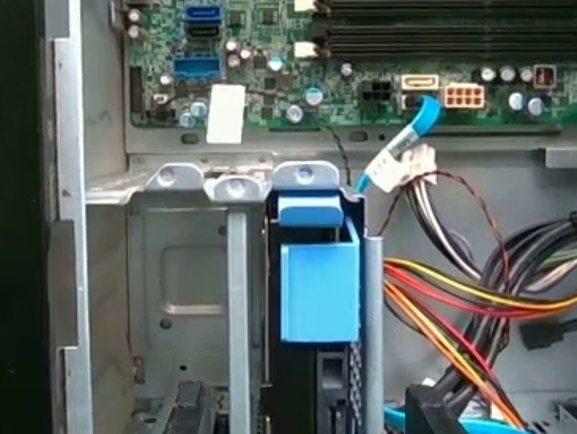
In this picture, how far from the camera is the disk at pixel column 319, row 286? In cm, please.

16.7 centimeters

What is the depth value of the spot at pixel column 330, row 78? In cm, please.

29.6 centimeters

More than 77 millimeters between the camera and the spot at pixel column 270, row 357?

yes

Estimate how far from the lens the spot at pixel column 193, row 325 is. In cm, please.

32.6 centimeters

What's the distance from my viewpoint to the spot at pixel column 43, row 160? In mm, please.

144 millimeters

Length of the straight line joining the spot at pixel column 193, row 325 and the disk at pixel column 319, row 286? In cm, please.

17.3 centimeters

